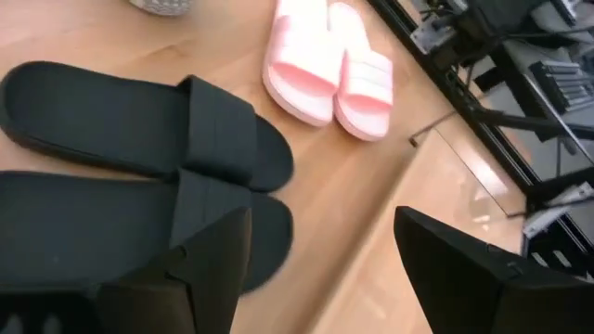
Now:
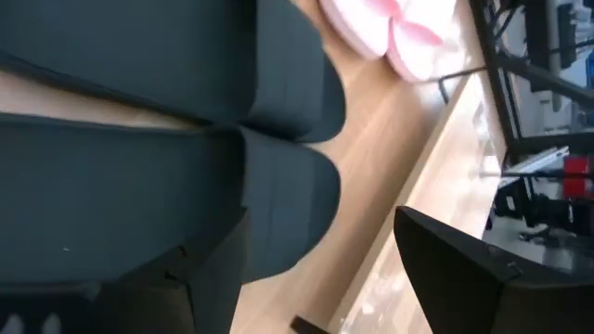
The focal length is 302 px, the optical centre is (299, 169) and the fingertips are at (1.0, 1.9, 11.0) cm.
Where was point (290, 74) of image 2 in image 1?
[219, 132]
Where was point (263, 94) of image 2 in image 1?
[196, 144]
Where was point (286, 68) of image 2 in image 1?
[215, 128]
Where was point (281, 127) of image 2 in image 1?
[222, 171]
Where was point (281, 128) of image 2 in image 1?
[222, 172]
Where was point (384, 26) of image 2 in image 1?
[329, 101]
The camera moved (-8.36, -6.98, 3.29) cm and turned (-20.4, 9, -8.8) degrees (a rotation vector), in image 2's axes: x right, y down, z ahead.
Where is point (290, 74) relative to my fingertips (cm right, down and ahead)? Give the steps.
Match in image 1: (219, 132)
Lens distortion: small
With the camera's turn undone = (219, 132) rotated by (20.4, -9, 8.8) degrees = (168, -13)
Parallax in x = 168 − 290 = -122 px
Pixels from centre = 168 − 299 = -131 px
Depth = (focal length × move right − pixels from centre × move ahead) / parallax = (302 × (-8.36) − (-131) × 3.29) / (-122) = (-2524.72 − (-430.99)) / (-122) = -2093.73 / (-122) = 17.2 cm
Right of the camera = (x − centre x) × depth / focal length = (290 − 299) × 17.2 / 302 = -0.5 cm
Down from the camera = (y − centre y) × depth / focal length = (74 − 169) × 17.2 / 302 = -5.4 cm
From the fingertips = (right, down, depth) − fingertips = (-0.5, -5.4, 17.2) − (1.0, 1.9, 11.0) = (-1.5, -7.3, 6.2) cm
If I closed now, would that point be between the fingertips? no
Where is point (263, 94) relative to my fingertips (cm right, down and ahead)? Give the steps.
Match in image 1: (196, 144)
Lens distortion: small
With the camera's turn undone = (196, 144) rotated by (20.4, -9, 8.8) degrees = (139, -3)
Parallax in x = 139 − 263 = -124 px
Pixels from centre = 139 − 299 = -160 px
Depth = (focal length × move right − pixels from centre × move ahead) / parallax = (302 × (-8.36) − (-160) × 3.29) / (-124) = (-2524.72 − (-526.4)) / (-124) = -1998.32 / (-124) = 16.1 cm
Right of the camera = (x − centre x) × depth / focal length = (263 − 299) × 16.1 / 302 = -1.9 cm
Down from the camera = (y − centre y) × depth / focal length = (94 − 169) × 16.1 / 302 = -4.0 cm
From the fingertips = (right, down, depth) − fingertips = (-1.9, -4.0, 16.1) − (1.0, 1.9, 11.0) = (-2.9, -5.9, 5.1) cm
If I closed now, would that point be between the fingertips? no
